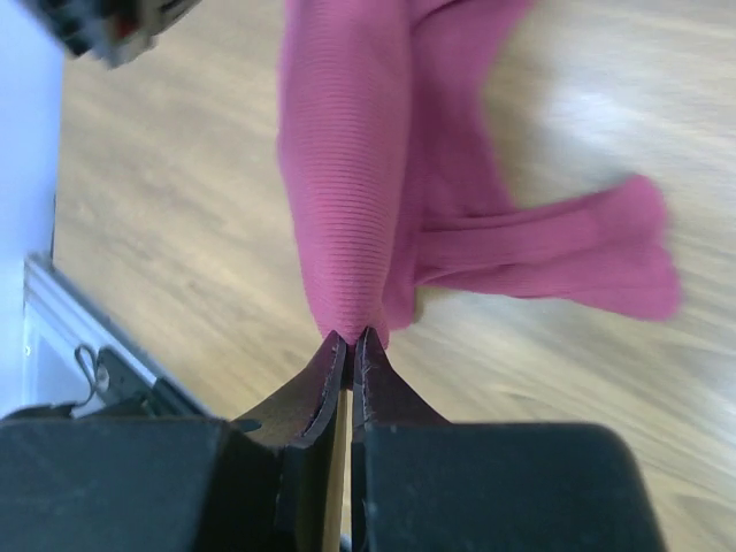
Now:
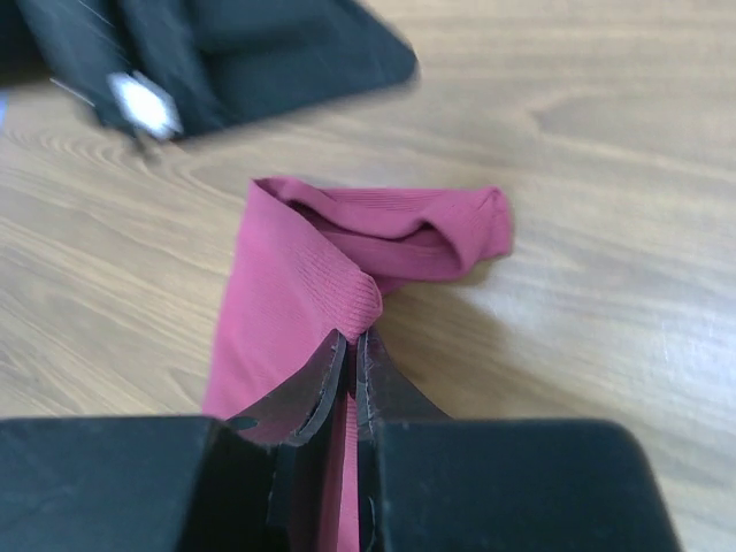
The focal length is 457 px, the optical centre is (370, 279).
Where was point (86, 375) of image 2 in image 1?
[234, 169]
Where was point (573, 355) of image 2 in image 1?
out of view
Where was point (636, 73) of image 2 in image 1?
out of view
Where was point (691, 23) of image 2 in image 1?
out of view
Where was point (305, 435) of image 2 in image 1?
on the gripper
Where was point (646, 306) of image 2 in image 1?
out of view
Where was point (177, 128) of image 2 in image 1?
moved
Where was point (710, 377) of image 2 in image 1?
out of view
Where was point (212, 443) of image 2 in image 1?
on the gripper
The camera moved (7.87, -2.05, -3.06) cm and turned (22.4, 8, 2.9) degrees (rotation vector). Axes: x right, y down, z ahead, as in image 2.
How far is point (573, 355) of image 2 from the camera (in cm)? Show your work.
Same point in image 1: out of view, so can't triangulate
Depth by eye ≈ 21.5 cm
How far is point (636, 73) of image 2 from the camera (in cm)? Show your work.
Same point in image 1: out of view, so can't triangulate
Depth by eye ≈ 21.8 cm
